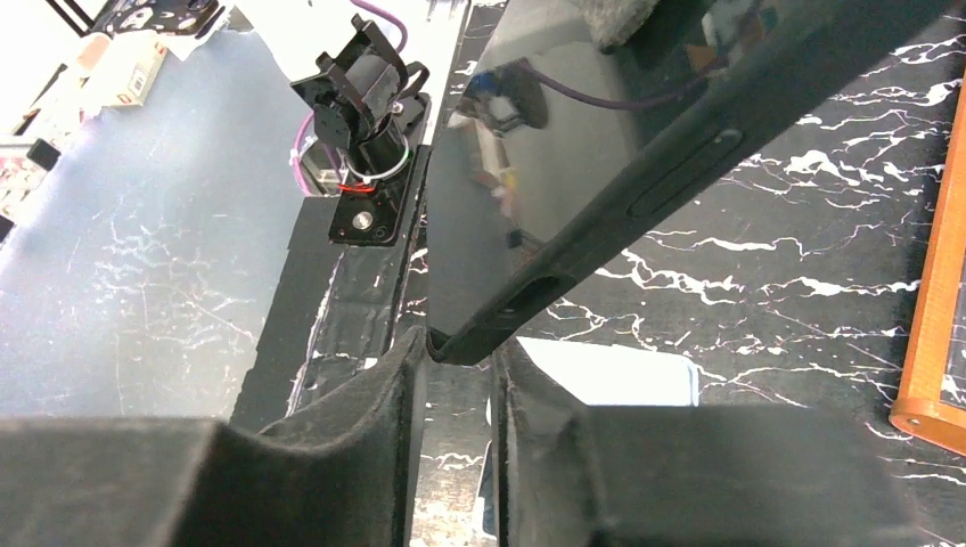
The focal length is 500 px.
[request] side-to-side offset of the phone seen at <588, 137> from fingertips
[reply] Right 2.4 centimetres
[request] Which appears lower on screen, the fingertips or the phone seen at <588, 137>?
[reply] The fingertips
